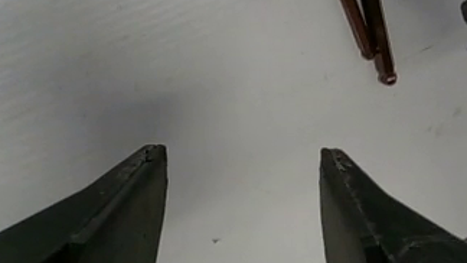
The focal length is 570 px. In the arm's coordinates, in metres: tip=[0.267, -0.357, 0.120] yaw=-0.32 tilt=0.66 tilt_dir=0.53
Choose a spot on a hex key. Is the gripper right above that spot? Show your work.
Hex key: at (366, 19)
Going straight down, the gripper lands at: (137, 49)
Gap right in the picture ≈ 0.112 m
Gap up in the picture ≈ -0.001 m
Picture right, in the arm's axes = (cos(yaw), sin(yaw)) = (cos(-0.32), sin(-0.32)) = (0.949, -0.315)
Picture up, in the arm's axes = (-sin(yaw), cos(yaw)) = (0.315, 0.949)
Move = gap right * picture right + gap up * picture up = 0.112 * (0.949, -0.315) + (-0.001) * (0.315, 0.949) = (0.106, -0.036) m
Target = tip + move = (0.267, -0.357) + (0.106, -0.036) = (0.373, -0.393) m
Length of the move = sqrt(0.106^2 + (-0.036)^2) = 0.112 m
Lined up (within 0.02 m)? 0.112 >= 0.02, so no
